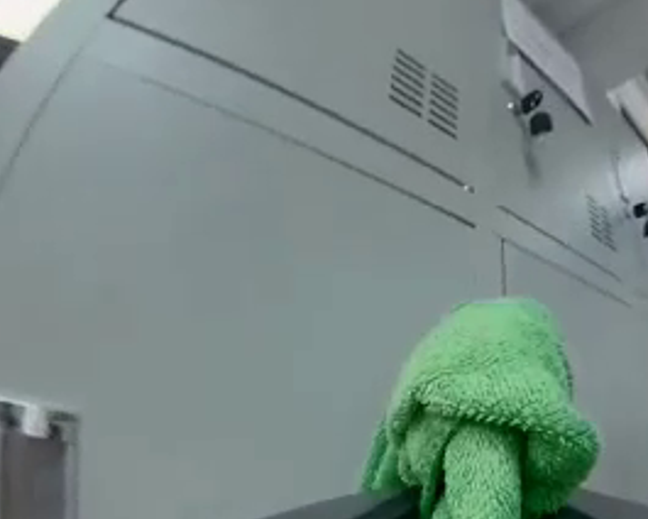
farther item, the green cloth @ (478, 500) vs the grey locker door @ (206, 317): the grey locker door
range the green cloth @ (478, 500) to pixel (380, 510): 3 cm
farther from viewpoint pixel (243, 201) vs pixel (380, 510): pixel (243, 201)
